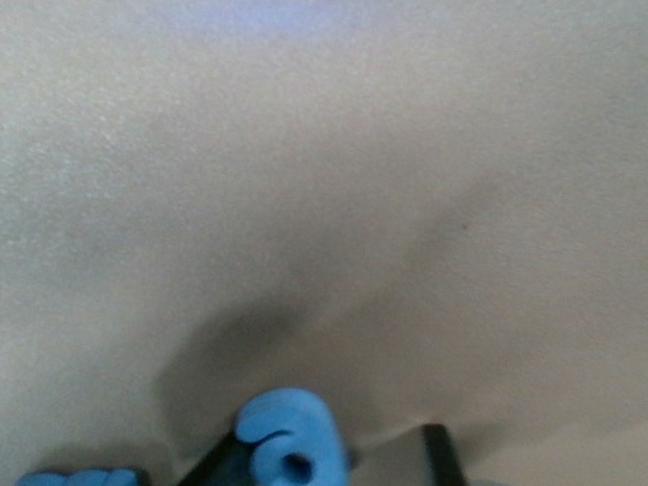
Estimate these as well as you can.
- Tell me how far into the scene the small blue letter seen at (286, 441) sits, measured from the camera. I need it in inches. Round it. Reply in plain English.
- Depth: 5 inches.
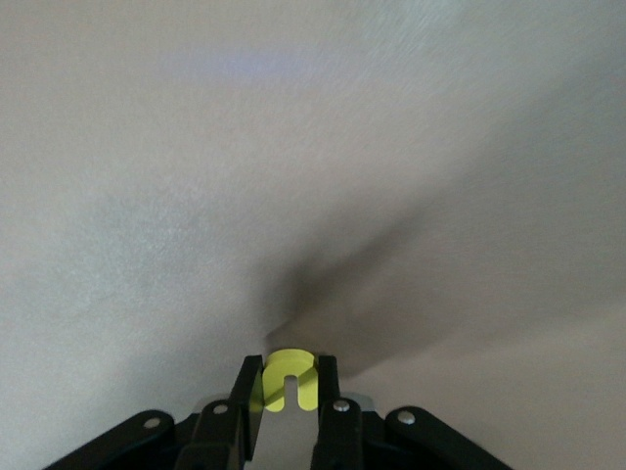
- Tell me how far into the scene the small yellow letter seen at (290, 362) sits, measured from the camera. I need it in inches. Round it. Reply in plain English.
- Depth: 6 inches.
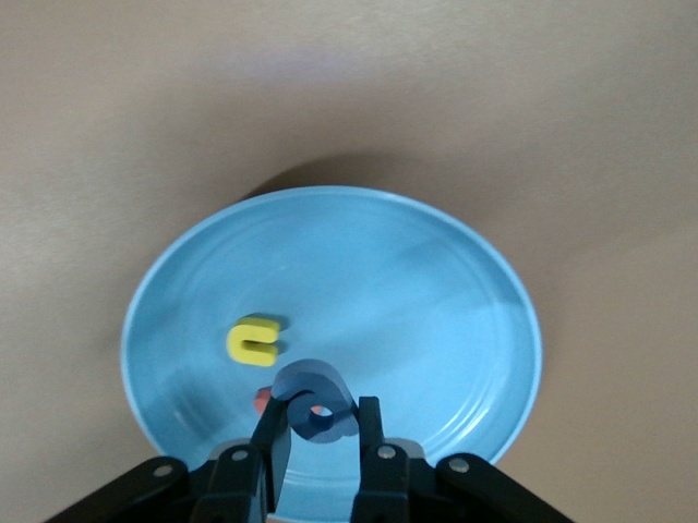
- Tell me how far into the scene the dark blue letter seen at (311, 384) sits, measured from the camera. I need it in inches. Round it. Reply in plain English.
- Depth: 6 inches.
